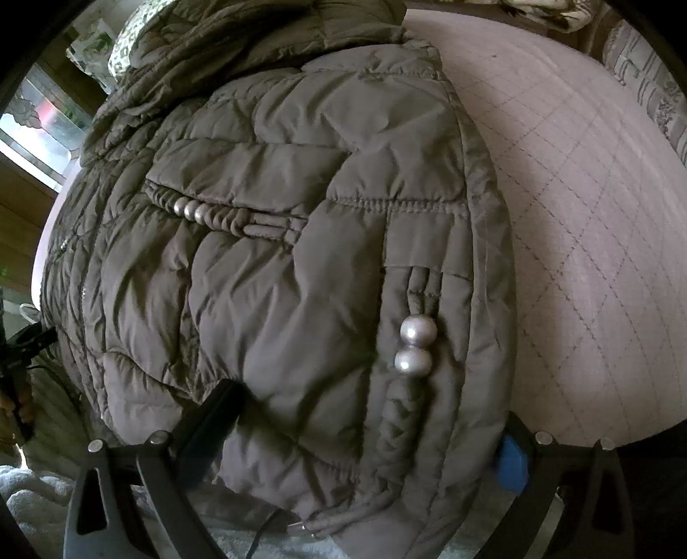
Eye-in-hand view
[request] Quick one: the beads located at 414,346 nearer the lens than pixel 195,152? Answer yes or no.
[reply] Yes.
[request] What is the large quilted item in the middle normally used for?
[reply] It is normally worn to keep a person warm.
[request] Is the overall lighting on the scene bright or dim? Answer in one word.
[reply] Dim
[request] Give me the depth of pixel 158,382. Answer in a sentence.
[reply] Its depth is about 4.1 in.
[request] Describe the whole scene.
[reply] A puffy, grey-brown quilted garment with pearly beads and cord trim is spread over a pale pink surface stitched in a diamond pattern. Dark gripper parts reach in from the bottom edge, and a bright window shows at the upper left. Patterned fabric is partly visible at the upper right.
